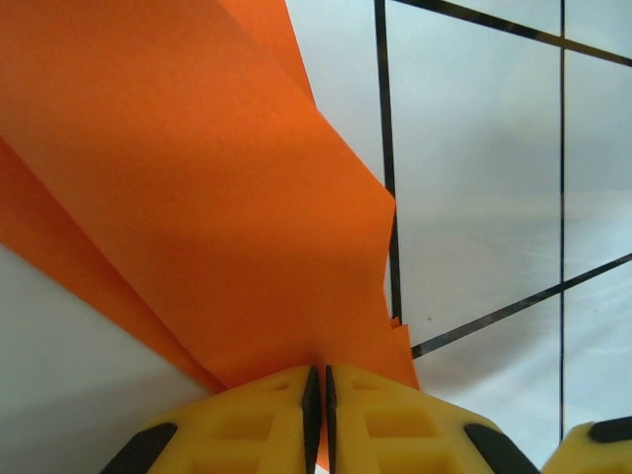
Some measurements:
For this image, determine the depth of the spot at (460, 147). Tell me briefly.
I'd say 12.2 centimeters.

Camera-wise, the spot at (349, 173) or the spot at (197, 254), which is closer? Tell me briefly.
The spot at (197, 254) is nearer the lens.

So which is further, the spot at (490, 434) or the spot at (349, 118)? Tell me briefly.
The spot at (349, 118), I'd say.

